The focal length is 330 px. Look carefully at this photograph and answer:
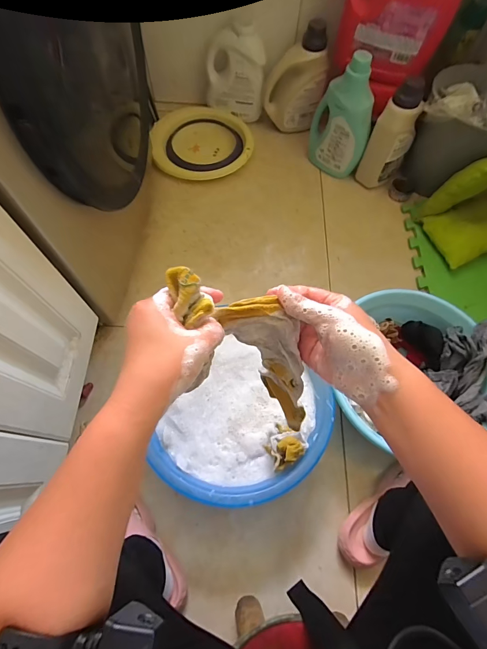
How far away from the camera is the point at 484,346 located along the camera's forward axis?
2.121 ft

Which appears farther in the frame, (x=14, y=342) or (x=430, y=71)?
(x=430, y=71)

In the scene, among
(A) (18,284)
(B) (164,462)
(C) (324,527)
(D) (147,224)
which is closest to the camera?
(A) (18,284)

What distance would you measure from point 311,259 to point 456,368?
431mm

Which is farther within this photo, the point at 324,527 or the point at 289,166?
the point at 289,166

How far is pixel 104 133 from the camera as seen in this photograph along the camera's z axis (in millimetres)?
749

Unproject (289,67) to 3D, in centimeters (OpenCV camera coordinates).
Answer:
(13.2, -74.3, 95.7)

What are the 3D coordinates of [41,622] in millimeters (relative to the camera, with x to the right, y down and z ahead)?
(-109, 161, 177)

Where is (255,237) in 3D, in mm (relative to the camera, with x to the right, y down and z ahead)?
(33, -244, 929)

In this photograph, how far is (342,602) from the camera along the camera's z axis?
1.907 feet

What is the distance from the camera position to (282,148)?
3.447ft

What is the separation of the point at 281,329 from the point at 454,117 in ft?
2.728

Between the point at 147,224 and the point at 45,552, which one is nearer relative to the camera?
the point at 45,552

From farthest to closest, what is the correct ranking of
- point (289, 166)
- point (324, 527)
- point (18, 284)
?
point (289, 166) > point (324, 527) > point (18, 284)

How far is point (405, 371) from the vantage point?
26.1 cm

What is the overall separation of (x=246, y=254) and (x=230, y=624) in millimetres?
791

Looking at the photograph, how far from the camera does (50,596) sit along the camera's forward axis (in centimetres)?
18.2

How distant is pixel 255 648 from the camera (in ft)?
1.391

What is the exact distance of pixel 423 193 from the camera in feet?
3.296

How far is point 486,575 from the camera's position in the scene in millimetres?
202

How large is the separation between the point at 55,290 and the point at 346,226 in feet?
2.517

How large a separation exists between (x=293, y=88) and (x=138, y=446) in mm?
1120

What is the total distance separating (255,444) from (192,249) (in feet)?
1.765
